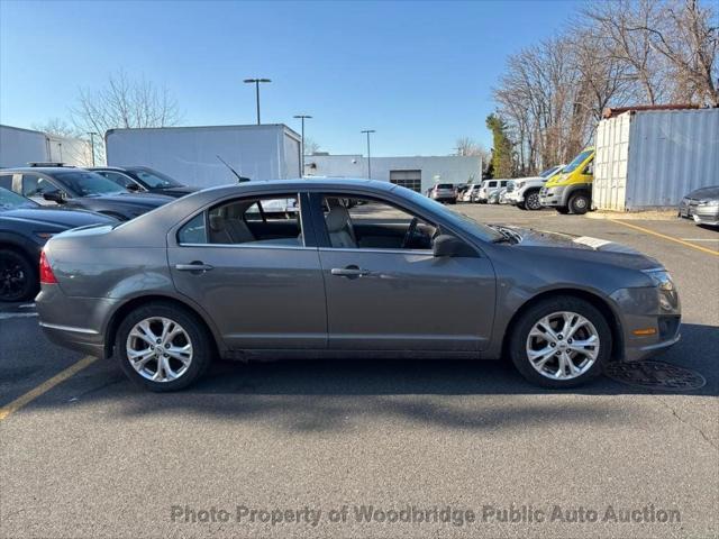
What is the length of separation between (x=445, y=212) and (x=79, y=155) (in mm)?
28026

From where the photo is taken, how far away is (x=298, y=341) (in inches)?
146

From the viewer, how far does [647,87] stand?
88.4 ft

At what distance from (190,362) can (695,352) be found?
13.8 feet

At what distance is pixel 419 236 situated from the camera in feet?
13.4

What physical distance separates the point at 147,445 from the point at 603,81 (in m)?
37.6

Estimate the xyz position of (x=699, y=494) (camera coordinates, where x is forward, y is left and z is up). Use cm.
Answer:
(252, -170, -113)

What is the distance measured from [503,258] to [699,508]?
5.86 ft

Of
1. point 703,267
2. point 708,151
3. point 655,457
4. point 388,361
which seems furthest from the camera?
point 708,151

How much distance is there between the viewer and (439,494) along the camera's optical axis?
8.37 feet

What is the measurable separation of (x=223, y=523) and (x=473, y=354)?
6.72 ft

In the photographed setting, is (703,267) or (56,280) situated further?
(703,267)

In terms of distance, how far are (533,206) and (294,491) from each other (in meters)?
22.0

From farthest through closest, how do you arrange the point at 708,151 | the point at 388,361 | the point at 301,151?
the point at 301,151
the point at 708,151
the point at 388,361

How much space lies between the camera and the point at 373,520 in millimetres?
2375

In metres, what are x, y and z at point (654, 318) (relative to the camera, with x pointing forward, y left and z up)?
(3.56, -2.09, -0.35)

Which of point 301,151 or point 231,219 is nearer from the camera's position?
point 231,219

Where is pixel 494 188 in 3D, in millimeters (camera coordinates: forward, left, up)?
(36281, -9770, 5878)

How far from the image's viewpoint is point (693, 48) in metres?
21.3

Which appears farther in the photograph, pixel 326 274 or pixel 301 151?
pixel 301 151

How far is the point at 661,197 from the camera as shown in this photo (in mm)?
15781

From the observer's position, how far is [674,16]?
21953 mm

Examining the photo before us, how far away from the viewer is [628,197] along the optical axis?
15844 millimetres
